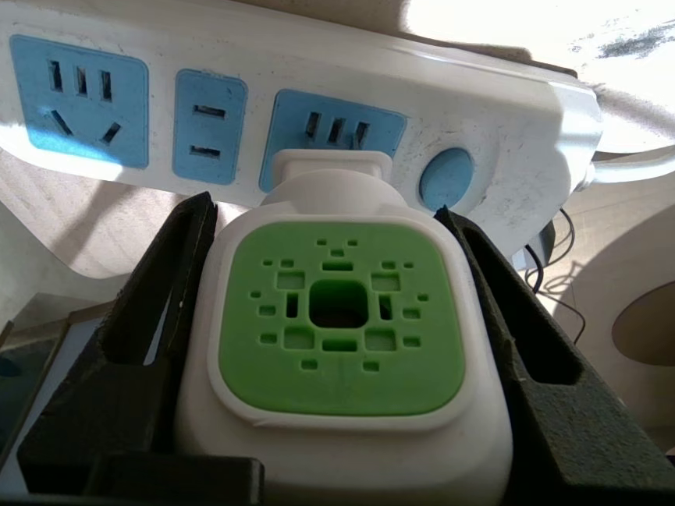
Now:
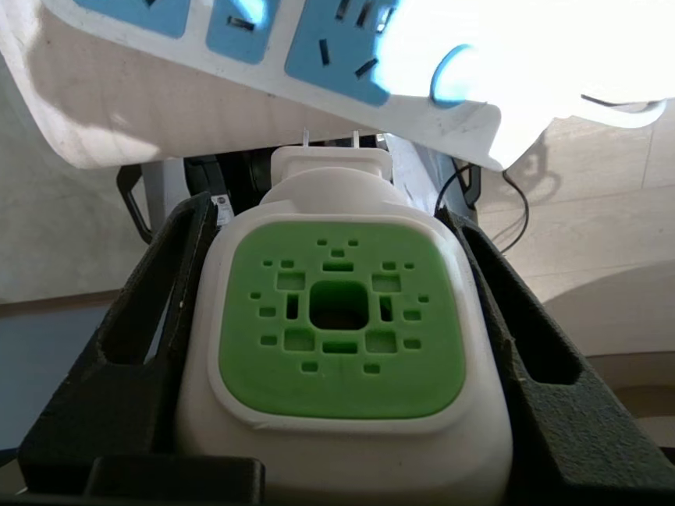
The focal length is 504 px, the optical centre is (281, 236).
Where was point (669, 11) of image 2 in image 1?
out of view
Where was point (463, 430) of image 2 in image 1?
on the gripper
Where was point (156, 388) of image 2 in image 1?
on the gripper
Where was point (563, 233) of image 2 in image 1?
hidden
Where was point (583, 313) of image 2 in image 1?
out of view
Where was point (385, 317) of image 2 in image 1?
on the gripper
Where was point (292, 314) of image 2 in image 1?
on the gripper
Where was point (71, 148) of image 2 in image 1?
[99, 271]
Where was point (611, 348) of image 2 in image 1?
out of view
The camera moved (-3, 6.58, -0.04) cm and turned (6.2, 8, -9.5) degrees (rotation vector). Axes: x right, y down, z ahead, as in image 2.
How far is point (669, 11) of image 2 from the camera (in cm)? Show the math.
Same point in image 1: out of view, so can't triangulate
Depth ≈ 17.4 cm
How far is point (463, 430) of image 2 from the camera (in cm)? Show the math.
Same point in image 1: it moves with the camera, so can't triangulate
Depth ≈ 7.0 cm
